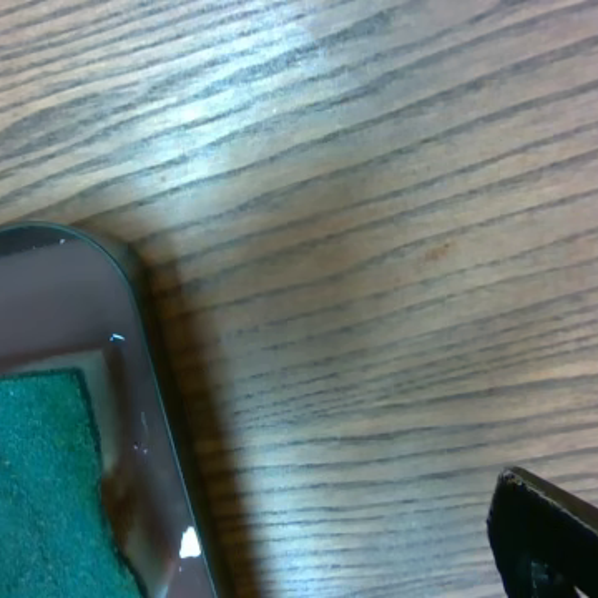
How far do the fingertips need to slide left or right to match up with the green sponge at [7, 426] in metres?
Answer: Left 0.066 meters
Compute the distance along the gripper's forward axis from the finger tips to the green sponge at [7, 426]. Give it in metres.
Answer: 0.057 meters
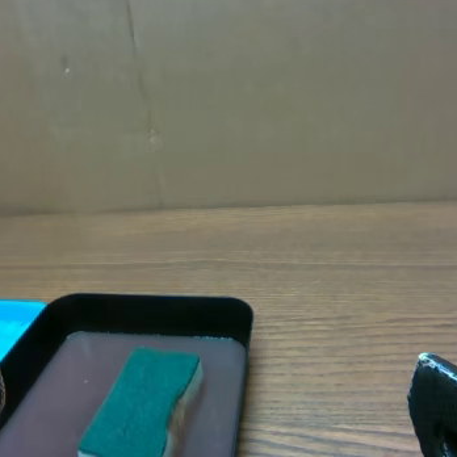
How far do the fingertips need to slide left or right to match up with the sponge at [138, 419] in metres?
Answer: Left 0.042 meters
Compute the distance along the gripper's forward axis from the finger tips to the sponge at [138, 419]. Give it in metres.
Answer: 0.122 meters
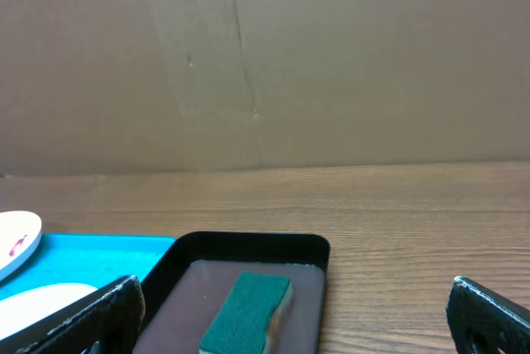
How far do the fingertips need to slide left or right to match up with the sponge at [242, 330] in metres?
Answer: Left 0.043 meters
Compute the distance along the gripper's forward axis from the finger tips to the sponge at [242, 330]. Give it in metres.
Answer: 0.117 meters
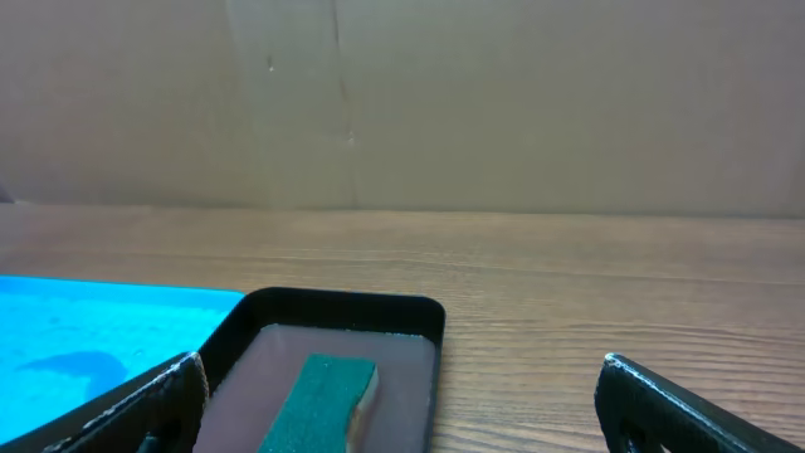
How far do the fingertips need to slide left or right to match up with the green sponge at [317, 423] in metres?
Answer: Left 0.052 meters
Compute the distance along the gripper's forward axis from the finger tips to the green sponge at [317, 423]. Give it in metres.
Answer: 0.110 meters
